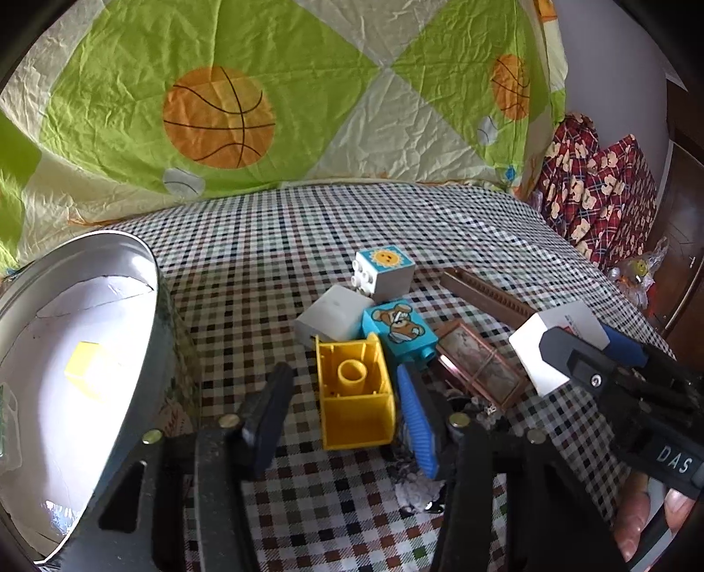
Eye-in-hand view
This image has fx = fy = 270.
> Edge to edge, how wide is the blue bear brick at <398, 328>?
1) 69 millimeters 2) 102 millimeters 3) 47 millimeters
3
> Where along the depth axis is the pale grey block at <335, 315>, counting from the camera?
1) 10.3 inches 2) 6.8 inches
2
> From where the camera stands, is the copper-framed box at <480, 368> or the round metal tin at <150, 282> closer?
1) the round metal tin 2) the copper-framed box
2
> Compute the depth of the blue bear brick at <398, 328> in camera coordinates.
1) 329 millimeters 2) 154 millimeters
2
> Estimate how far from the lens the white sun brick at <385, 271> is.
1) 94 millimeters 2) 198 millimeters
2
